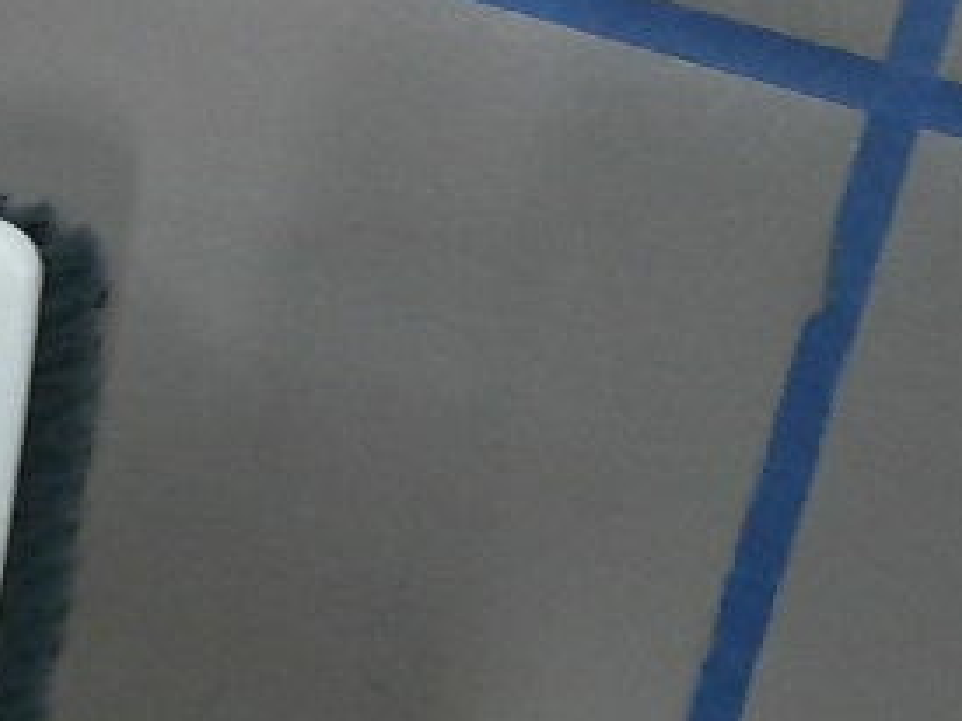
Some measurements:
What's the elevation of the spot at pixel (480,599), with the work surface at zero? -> 0 millimeters.
